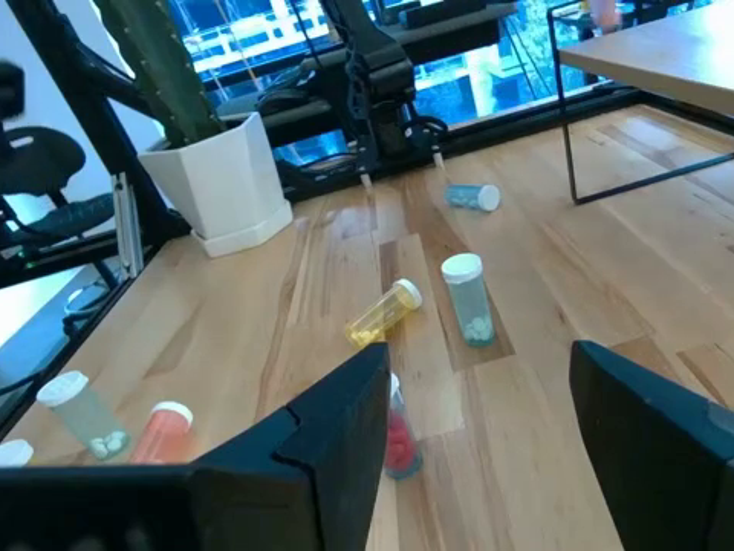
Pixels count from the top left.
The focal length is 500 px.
[request] Say how far the tool tip is from the white cap at pixel column 69, row 383.
A. 0.333 metres
B. 0.195 metres
[reply] A
